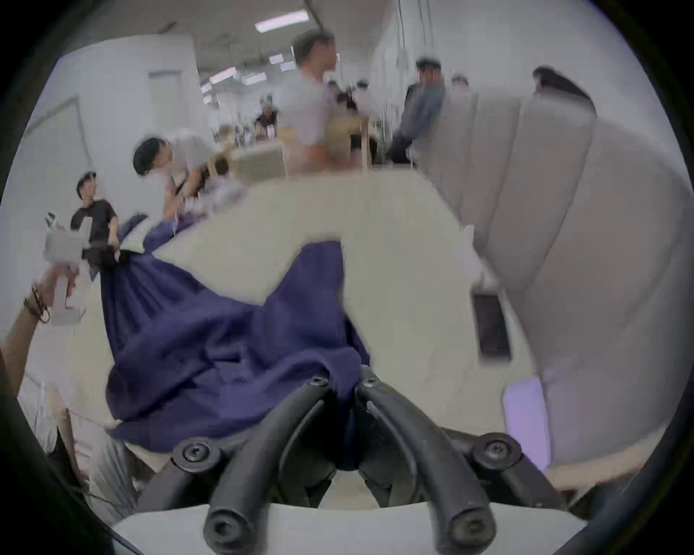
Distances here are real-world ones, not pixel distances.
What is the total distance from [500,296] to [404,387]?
284 millimetres

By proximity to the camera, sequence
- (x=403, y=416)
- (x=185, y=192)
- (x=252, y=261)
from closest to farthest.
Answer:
(x=403, y=416) < (x=252, y=261) < (x=185, y=192)

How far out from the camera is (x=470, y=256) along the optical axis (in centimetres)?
42.9

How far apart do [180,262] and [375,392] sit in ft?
2.539

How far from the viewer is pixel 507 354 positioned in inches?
11.05

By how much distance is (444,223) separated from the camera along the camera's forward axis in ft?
1.832

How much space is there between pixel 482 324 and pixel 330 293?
30.3cm

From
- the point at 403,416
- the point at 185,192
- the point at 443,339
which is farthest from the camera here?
the point at 185,192

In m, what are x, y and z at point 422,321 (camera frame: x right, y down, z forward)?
(0.139, 0.080, 0.355)

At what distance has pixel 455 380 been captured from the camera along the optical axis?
0.273 meters

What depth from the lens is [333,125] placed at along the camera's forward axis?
36.59 inches

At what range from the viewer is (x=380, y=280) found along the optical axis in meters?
0.431

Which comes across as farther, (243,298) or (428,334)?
(243,298)

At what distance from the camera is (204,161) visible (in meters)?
1.056

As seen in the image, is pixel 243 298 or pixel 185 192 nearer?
pixel 243 298

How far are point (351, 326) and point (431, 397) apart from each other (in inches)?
7.16

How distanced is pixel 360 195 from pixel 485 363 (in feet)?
2.210

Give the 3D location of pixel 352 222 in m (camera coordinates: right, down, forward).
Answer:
(0.016, -0.168, 0.602)

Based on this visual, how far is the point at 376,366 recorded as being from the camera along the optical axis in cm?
30.8

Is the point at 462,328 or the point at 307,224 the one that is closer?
the point at 462,328

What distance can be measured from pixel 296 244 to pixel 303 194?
367 millimetres

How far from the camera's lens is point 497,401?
0.760 feet

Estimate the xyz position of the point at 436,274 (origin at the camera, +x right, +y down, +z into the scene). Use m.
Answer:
(0.199, -0.008, 0.428)
